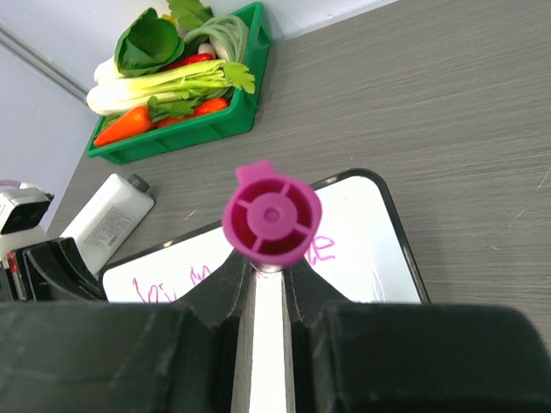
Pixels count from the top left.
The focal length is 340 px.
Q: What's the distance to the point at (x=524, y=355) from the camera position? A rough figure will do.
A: 3 cm
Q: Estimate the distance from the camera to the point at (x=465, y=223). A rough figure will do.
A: 32 cm
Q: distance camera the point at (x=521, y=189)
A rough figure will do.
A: 31 cm
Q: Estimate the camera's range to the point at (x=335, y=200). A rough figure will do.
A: 24 cm
